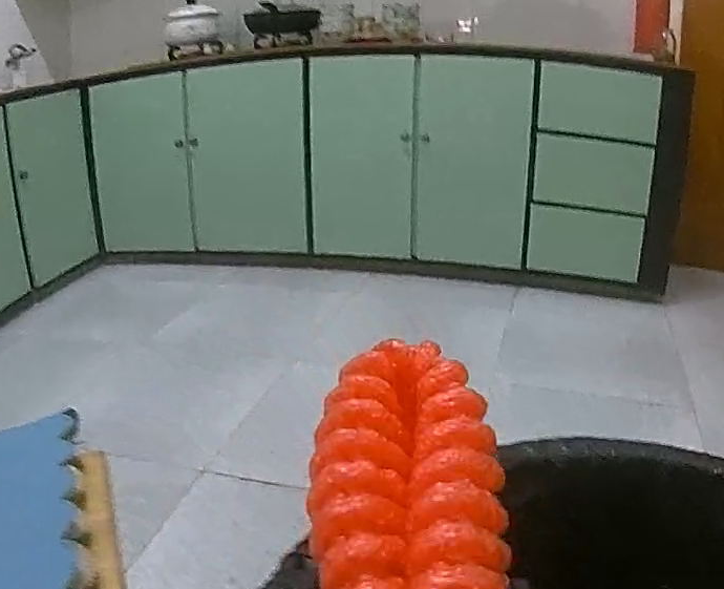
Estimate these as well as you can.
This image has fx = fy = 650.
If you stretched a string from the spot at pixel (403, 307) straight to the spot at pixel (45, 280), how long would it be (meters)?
1.33m
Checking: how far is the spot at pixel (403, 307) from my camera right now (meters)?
1.91m
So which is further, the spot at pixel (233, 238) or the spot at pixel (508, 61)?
the spot at pixel (233, 238)
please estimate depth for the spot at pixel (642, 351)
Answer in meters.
1.62m
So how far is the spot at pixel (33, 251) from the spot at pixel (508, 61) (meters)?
1.71m
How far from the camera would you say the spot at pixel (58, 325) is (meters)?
1.95m
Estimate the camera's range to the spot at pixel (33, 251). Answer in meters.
2.13m
